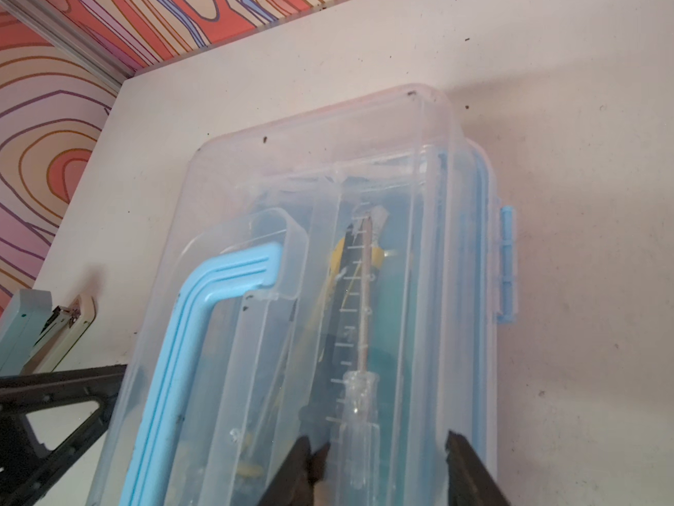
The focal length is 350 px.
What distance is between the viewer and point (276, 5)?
1.540 ft

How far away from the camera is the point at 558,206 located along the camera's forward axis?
203 millimetres

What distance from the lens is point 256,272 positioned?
0.153 m

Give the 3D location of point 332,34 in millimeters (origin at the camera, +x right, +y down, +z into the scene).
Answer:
(-3, -225, 384)

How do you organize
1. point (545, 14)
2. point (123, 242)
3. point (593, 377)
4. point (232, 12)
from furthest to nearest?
point (232, 12), point (123, 242), point (545, 14), point (593, 377)

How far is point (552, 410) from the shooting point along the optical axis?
0.561ft

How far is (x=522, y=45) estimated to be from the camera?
25.5 centimetres

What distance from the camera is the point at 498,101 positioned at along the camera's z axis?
0.250 metres

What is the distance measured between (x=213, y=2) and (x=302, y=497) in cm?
58.0

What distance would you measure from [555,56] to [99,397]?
0.347m

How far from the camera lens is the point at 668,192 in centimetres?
17.4

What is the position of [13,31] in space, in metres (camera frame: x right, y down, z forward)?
(-0.479, -0.312, 0.579)

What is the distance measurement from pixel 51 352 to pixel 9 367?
36 mm

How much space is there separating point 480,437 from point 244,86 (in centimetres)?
44.2

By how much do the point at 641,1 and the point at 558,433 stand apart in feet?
0.895

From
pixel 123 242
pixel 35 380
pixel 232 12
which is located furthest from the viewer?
pixel 232 12

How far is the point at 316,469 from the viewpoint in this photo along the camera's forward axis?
106 mm

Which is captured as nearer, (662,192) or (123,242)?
(662,192)

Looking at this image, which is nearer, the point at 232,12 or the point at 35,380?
the point at 35,380

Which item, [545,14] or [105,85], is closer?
[545,14]

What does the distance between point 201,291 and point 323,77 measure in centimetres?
28.5

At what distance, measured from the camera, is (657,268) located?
6.53 inches

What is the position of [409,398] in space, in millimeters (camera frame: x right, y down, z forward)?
(25, 47, 116)
